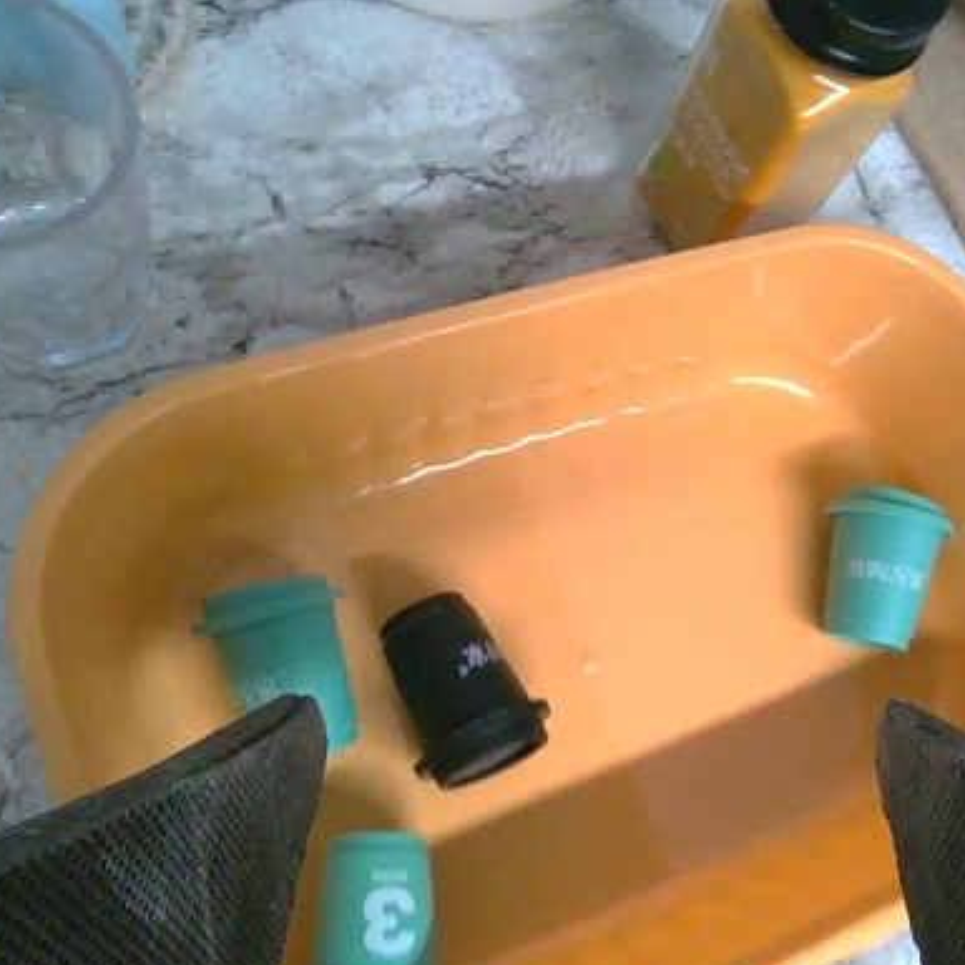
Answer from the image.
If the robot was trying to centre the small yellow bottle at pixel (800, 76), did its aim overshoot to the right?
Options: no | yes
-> no
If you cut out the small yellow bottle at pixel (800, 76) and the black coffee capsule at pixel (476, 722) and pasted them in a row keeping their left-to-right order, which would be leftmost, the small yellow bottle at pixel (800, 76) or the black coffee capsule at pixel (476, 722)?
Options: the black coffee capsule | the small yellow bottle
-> the black coffee capsule
